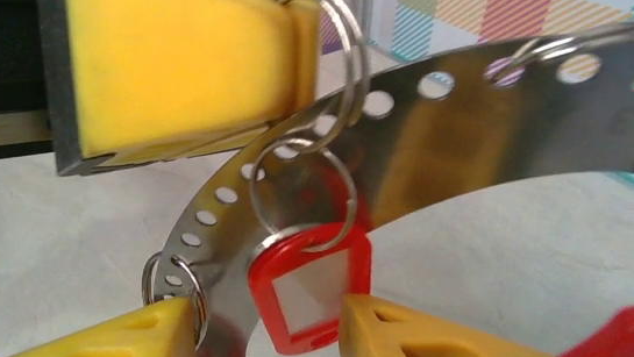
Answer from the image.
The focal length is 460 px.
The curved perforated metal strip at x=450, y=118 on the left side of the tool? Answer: Nope
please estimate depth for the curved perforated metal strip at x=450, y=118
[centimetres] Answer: ~7cm
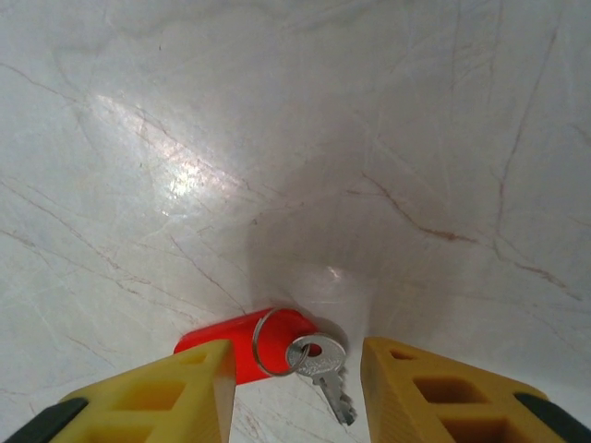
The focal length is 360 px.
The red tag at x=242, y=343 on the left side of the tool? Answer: Yep
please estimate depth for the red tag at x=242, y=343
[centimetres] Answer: ~10cm
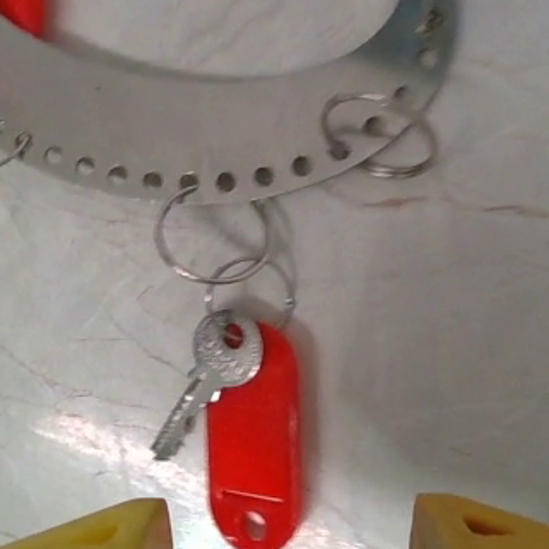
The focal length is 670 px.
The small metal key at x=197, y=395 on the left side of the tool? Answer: Yep
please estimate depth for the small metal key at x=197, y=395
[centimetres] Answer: ~14cm
